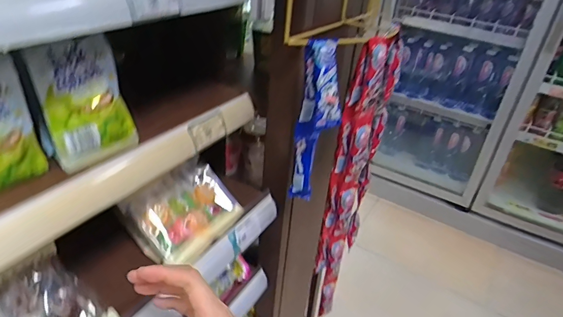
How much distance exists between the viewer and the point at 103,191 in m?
0.464

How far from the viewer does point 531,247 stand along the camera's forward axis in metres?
1.751

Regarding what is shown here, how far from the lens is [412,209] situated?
1935mm

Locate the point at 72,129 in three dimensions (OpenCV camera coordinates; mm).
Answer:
(-206, -29, 380)

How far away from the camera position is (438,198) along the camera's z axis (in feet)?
6.126

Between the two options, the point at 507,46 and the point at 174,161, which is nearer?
the point at 174,161

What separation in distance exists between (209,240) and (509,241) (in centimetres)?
170.7

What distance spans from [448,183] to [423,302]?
63.9 centimetres

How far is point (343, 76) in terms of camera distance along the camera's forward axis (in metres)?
0.709

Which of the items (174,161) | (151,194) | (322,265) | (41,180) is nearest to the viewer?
(41,180)

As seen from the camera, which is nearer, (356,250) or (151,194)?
(151,194)

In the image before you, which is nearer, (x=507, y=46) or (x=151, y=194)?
(x=151, y=194)

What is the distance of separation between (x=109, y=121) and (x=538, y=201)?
212.0 centimetres

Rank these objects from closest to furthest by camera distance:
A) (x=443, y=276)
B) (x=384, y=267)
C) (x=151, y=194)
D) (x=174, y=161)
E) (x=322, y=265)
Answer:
1. (x=174, y=161)
2. (x=151, y=194)
3. (x=322, y=265)
4. (x=384, y=267)
5. (x=443, y=276)

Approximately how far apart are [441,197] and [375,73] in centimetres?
150.7

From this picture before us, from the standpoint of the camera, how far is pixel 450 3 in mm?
1640

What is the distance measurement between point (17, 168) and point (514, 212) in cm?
198.3

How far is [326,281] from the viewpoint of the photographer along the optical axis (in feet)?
2.573

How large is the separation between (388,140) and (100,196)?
1730mm

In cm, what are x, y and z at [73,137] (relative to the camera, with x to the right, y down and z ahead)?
(-20.6, -2.0, 38.2)

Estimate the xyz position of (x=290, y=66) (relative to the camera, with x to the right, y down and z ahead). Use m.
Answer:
(0.013, -0.130, 0.547)

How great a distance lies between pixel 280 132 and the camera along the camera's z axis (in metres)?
0.636

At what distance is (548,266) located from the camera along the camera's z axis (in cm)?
172.5
